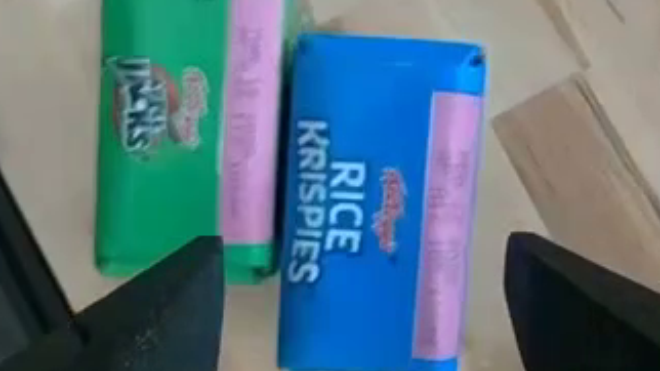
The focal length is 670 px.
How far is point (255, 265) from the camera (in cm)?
14.1
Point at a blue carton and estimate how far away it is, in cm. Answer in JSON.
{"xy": [386, 115], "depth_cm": 13.7}
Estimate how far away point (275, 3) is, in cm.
14.0
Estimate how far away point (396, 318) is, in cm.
13.8
